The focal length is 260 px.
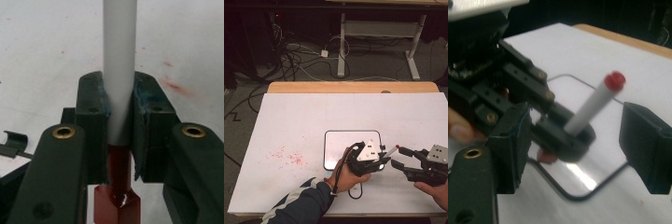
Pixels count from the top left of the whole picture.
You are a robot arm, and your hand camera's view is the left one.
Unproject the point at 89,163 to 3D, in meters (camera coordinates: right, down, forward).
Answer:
(-0.007, 0.016, 0.078)

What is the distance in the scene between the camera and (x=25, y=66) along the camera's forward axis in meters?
0.247

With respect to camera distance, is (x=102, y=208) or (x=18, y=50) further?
(x=18, y=50)

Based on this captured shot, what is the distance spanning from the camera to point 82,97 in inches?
3.29

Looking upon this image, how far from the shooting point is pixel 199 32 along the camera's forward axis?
284 millimetres

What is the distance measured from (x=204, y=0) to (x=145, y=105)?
1.047 feet

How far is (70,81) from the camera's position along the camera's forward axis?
0.753 ft

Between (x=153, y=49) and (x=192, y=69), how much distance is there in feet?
0.155

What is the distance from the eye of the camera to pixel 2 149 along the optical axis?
0.563ft

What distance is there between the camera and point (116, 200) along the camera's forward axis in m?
0.094

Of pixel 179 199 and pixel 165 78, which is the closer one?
pixel 179 199

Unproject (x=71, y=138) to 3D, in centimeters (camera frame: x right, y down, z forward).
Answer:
(-1.0, 0.7, 6.7)

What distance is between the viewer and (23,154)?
0.171 m

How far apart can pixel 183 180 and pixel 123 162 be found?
0.098 ft

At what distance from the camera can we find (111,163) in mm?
96

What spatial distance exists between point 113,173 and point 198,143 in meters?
0.039

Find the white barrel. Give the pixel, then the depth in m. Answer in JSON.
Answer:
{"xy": [119, 57], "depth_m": 0.078}

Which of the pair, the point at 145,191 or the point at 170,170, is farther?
the point at 145,191
